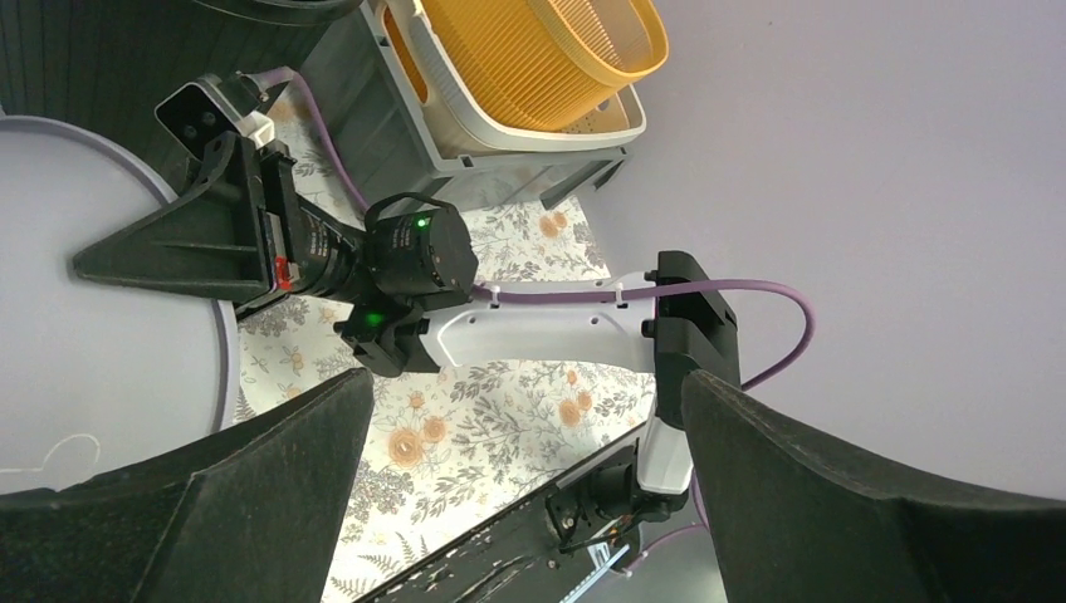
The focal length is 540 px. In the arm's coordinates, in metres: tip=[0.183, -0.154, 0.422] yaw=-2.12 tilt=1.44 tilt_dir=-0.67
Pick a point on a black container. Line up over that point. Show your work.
Black container: pixel (101, 55)
Spot straight below the gripper: (191, 530)
Error right in the image ≈ -0.160 m
Error up in the image ≈ 0.257 m
Image right, in the arm's axes = (cos(yaw), sin(yaw)) = (cos(-2.12), sin(-2.12)) = (-0.522, -0.853)
Image up, in the arm's axes = (-sin(yaw), cos(yaw)) = (0.853, -0.522)
Move = error right × image right + error up × image up = -0.160 × (-0.522, -0.853) + 0.257 × (0.853, -0.522) = (0.303, 0.002) m
Target = tip + move = (0.183, -0.154) + (0.303, 0.002) = (0.486, -0.152) m
Length of the move = √(0.303² + 0.002²) = 0.303 m
Lined up to begin with (within 0.02 m)? 0.303 ≥ 0.02, so no
